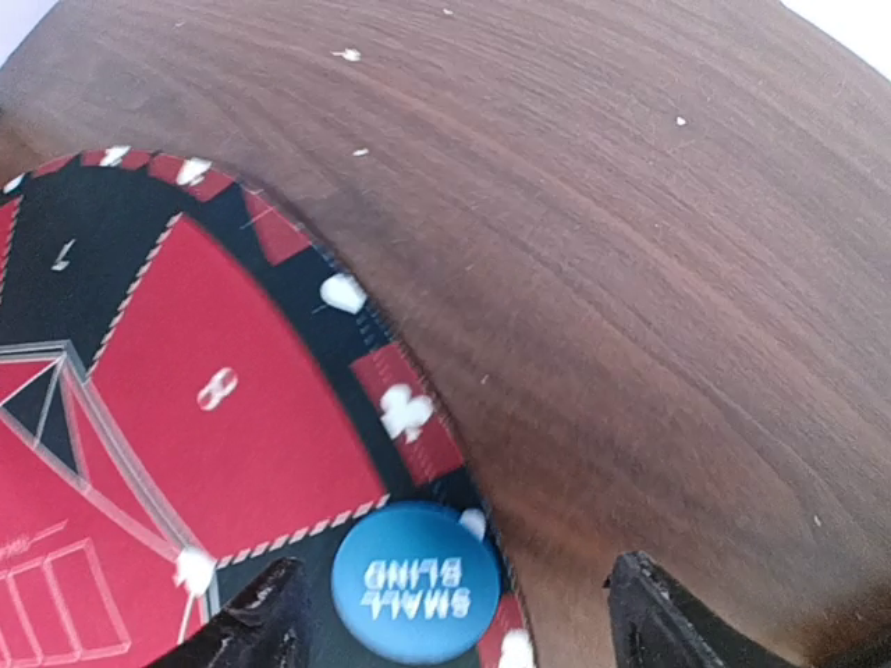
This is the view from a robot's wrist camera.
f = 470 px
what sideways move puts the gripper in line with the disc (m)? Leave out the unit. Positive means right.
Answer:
-0.079
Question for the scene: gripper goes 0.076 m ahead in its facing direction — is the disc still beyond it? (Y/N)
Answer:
N
